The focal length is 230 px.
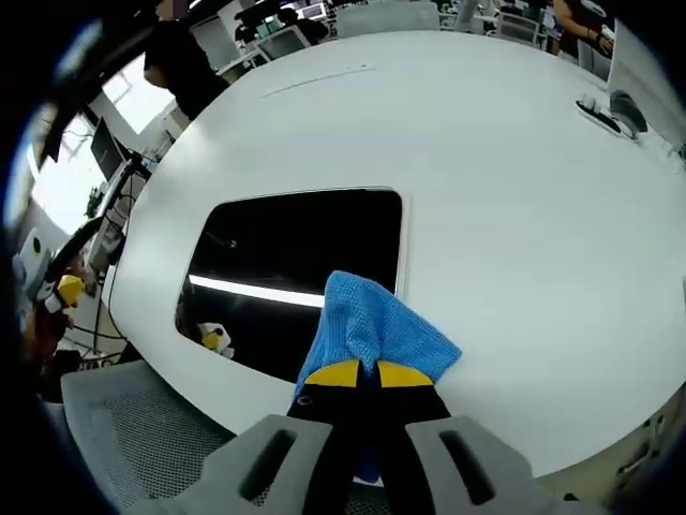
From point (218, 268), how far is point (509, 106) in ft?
1.38

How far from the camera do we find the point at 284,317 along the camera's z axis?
15.5 centimetres

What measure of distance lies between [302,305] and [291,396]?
0.222 feet

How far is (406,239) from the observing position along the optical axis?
6.23 inches

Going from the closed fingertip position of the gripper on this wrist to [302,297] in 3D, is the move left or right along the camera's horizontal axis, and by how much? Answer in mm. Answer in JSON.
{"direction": "left", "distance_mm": 48}

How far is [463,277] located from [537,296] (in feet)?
0.20

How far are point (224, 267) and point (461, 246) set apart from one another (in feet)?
0.68

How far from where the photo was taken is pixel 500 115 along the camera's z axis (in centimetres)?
19.9

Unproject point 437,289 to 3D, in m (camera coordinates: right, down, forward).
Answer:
(0.055, 0.018, 0.140)

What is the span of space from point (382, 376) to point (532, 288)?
0.397 feet

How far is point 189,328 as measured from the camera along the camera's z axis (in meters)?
0.18

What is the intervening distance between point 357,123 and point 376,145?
0.06 meters

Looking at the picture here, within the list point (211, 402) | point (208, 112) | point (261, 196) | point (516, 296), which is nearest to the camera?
point (516, 296)

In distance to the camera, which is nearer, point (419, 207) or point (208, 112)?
point (419, 207)

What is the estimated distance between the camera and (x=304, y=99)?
1.054 feet

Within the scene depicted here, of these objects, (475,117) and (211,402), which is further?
(475,117)

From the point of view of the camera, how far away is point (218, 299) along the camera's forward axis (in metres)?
0.18

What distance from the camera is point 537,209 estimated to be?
0.14m

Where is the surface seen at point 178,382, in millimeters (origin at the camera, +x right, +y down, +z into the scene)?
(-189, 130, 160)

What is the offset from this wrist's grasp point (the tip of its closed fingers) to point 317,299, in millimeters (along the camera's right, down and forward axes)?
(-37, -28, 26)

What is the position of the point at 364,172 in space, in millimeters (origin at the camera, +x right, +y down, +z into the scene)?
(10, -82, 198)

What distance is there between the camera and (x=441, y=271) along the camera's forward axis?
144 millimetres

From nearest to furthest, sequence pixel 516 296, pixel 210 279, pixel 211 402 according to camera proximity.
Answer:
pixel 516 296
pixel 211 402
pixel 210 279

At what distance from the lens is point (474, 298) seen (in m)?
0.13

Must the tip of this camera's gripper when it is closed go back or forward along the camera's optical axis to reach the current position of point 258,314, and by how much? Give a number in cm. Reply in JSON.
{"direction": "forward", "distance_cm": 3.3}

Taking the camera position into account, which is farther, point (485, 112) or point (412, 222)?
point (485, 112)

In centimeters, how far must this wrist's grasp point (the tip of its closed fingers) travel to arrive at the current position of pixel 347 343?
2.6
